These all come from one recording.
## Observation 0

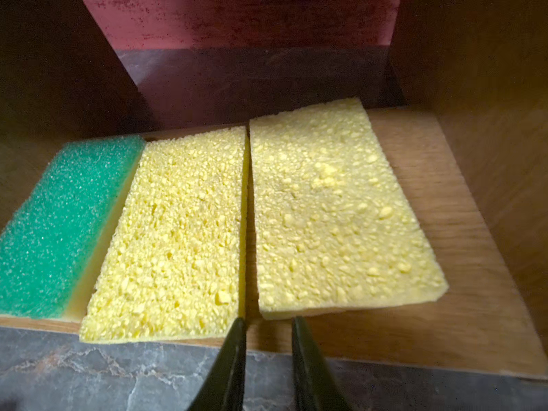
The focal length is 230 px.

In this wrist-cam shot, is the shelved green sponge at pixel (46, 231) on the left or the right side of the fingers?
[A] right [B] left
B
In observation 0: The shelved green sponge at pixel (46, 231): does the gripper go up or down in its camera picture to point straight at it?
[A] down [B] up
B
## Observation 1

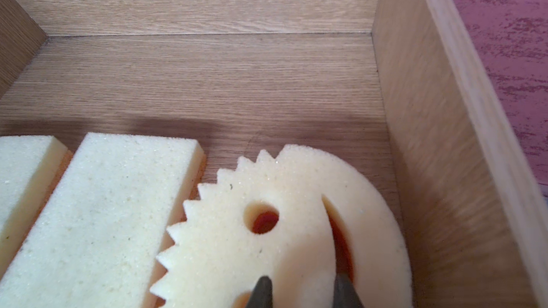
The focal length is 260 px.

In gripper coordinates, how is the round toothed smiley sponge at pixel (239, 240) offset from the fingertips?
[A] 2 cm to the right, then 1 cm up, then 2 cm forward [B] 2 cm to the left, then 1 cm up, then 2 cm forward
B
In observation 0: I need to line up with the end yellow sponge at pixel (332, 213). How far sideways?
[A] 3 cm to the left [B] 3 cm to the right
B
